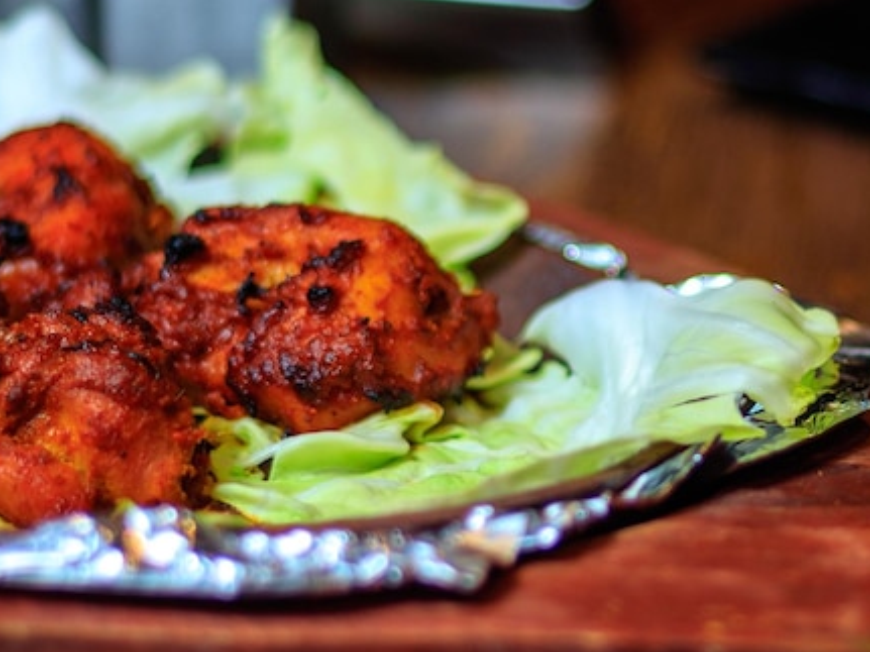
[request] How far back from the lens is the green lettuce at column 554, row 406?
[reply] 47.9 centimeters
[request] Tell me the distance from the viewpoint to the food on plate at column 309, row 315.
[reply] 46.1 centimeters
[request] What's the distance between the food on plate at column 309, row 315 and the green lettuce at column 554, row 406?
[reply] 4.3 centimeters
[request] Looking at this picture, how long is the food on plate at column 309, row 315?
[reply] 5.5 centimeters
